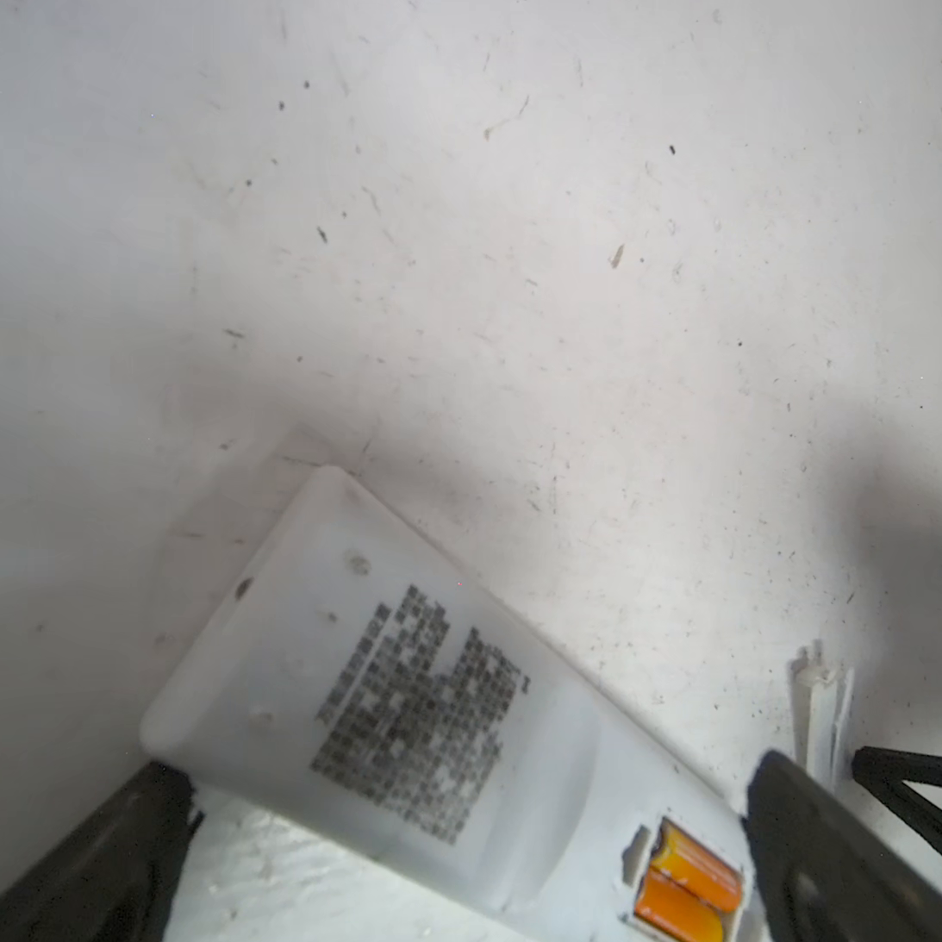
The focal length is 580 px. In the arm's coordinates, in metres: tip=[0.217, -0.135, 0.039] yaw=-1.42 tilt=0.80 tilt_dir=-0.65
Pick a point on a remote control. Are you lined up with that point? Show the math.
Remote control: at (402, 686)
Going straight down, the gripper lands at: (426, 760)
Offset right in the picture ≈ -0.005 m
Offset up in the picture ≈ 0.013 m
Picture right, in the arm's axes = (cos(yaw), sin(yaw)) = (cos(-1.42), sin(-1.42)) = (0.150, -0.989)
Picture up, in the arm's axes = (-sin(yaw), cos(yaw)) = (0.989, 0.150)
Move = offset right · picture right + offset up · picture up = -0.005 · (0.150, -0.989) + 0.013 · (0.989, 0.150) = (0.012, 0.007) m
Goal = tip + move = (0.217, -0.135) + (0.012, 0.007) = (0.229, -0.128) m
Distance to move = √(0.012² + 0.007²) = 0.014 m
Lined up (within 0.02 m)? 0.014 < 0.02, so yes
